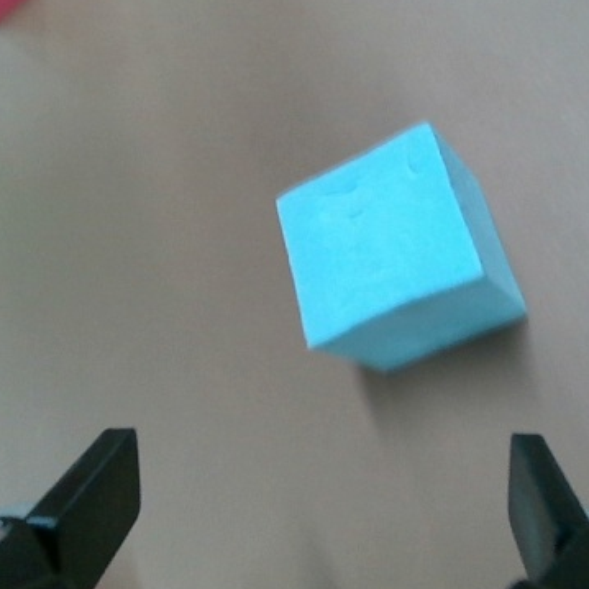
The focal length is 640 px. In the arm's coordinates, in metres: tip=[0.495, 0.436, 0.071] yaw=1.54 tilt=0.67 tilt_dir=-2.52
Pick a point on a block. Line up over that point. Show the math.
Block: at (402, 274)
Spot straight below the gripper: (436, 456)
Error right in the picture ≈ 0.013 m (measured in the arm's xy plane; from this camera angle, the point appears left of the landing spot)
Error up in the picture ≈ 0.050 m
Picture right, in the arm's axes = (cos(yaw), sin(yaw)) = (cos(1.54), sin(1.54)) = (0.031, 1.000)
Picture up, in the arm's axes = (-sin(yaw), cos(yaw)) = (-1.000, 0.031)
Move = error right × picture right + error up × picture up = 0.013 × (0.031, 1.000) + 0.050 × (-1.000, 0.031) = (-0.050, 0.015) m
Target = tip + move = (0.495, 0.436) + (-0.050, 0.015) = (0.445, 0.451) m
Distance to move = √((-0.050)² + 0.015²) = 0.052 m
Lined up to begin with (within 0.02 m)? 0.052 ≥ 0.02, so no
